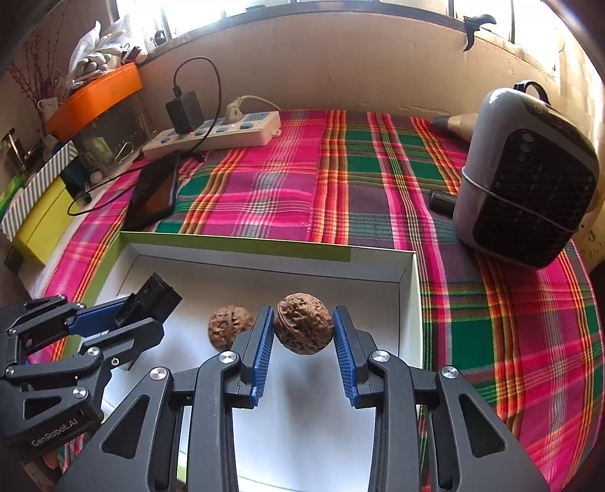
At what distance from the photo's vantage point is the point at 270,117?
292 millimetres

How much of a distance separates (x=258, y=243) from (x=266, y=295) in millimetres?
37

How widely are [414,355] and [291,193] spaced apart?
6.77 inches

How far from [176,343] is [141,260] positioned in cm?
10.1

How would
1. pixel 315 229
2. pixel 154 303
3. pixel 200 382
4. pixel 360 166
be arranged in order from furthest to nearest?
pixel 360 166 → pixel 315 229 → pixel 154 303 → pixel 200 382

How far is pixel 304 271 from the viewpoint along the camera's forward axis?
155 mm

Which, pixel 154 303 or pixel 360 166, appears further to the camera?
pixel 360 166

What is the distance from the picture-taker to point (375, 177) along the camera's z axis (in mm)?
223

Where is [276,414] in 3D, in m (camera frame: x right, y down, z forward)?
(-0.014, 0.091, 0.109)

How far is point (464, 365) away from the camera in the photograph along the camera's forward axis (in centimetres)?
10.9

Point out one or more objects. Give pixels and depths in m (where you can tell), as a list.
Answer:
- grey fan heater [529,181]
- plaid cloth [303,189]: 0.218 m
- walnut [303,327]: 0.103 m

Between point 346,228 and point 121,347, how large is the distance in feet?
0.58

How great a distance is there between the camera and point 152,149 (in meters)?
0.32

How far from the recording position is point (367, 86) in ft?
1.07

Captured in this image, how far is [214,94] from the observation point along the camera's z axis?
14.73 inches

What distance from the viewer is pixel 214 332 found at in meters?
0.12

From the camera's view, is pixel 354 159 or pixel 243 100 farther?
pixel 243 100

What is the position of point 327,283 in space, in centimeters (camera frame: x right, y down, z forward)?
(1.8, 1.9, 15.5)
